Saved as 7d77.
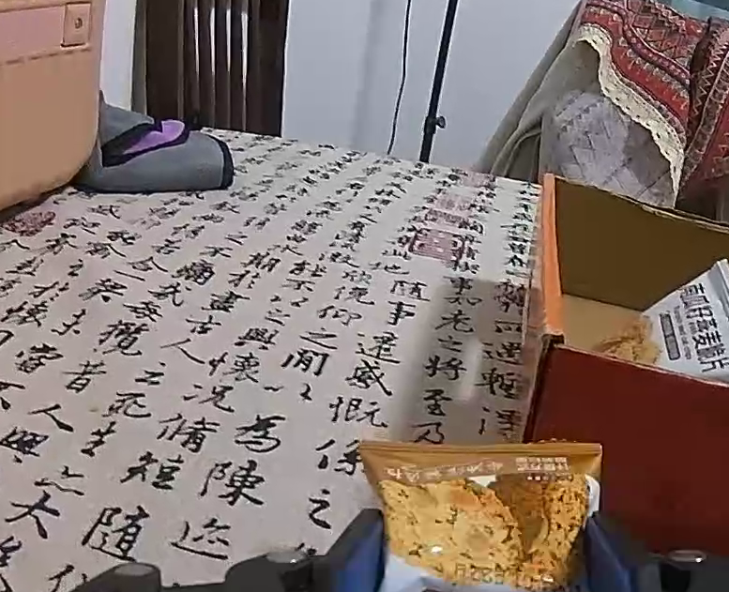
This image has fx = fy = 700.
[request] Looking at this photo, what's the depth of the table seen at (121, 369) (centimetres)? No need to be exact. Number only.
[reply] 28
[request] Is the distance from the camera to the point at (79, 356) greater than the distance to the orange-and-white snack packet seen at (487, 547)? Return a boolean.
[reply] True
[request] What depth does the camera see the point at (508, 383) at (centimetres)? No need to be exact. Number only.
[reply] 31
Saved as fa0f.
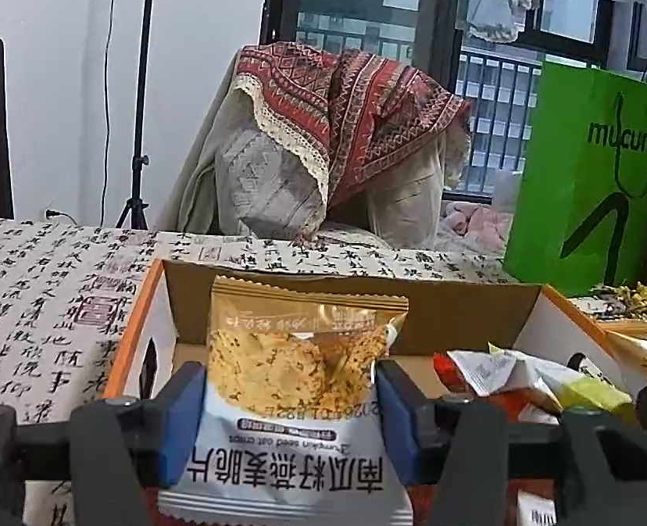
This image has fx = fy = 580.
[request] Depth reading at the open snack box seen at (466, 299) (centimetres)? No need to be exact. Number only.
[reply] 48
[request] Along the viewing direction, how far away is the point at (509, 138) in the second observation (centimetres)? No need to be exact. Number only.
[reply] 373
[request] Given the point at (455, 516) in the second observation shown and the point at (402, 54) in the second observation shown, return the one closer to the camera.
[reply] point at (455, 516) in the second observation shown
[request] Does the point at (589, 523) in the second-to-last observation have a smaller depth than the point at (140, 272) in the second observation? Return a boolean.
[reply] True
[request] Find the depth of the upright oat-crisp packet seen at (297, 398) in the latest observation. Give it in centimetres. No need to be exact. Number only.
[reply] 15
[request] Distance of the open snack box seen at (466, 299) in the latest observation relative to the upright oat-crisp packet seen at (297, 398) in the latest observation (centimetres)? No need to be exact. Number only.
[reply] 36
